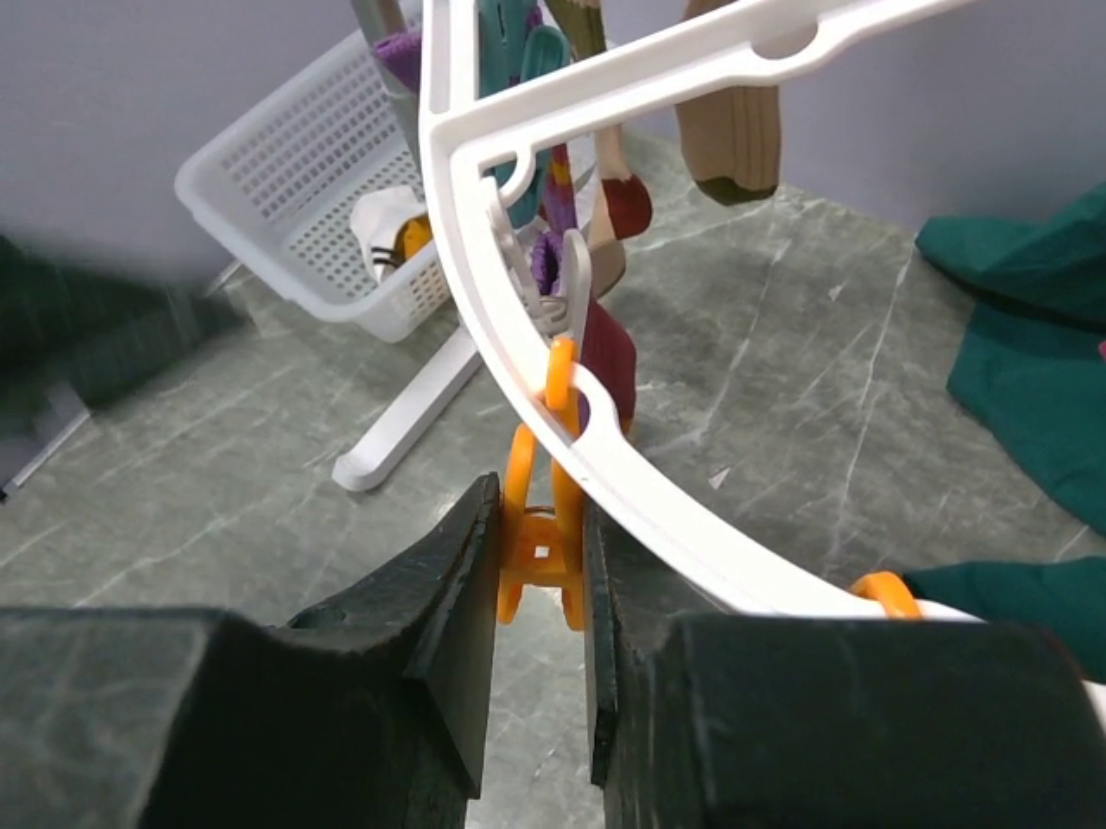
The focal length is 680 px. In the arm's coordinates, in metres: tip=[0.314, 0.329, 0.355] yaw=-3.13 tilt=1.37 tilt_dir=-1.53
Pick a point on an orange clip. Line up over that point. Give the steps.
Orange clip: at (543, 539)
Spot straight below the gripper: (541, 494)
Gap right in the picture ≈ 0.003 m
Gap up in the picture ≈ -0.013 m
Picture right, in the arm's axes = (cos(yaw), sin(yaw)) = (cos(-3.13), sin(-3.13)) = (-1.000, -0.012)
Picture up, in the arm's axes = (-sin(yaw), cos(yaw)) = (0.012, -1.000)
Move = gap right × picture right + gap up × picture up = 0.003 × (-1.000, -0.012) + (-0.013) × (0.012, -1.000) = (-0.003, 0.013) m
New position = tip + move = (0.314, 0.329) + (-0.003, 0.013) = (0.311, 0.342) m
Length of the move = √((-0.003)² + 0.013²) = 0.013 m
Lined up to begin with (within 0.02 m)? 0.013 < 0.02, so yes
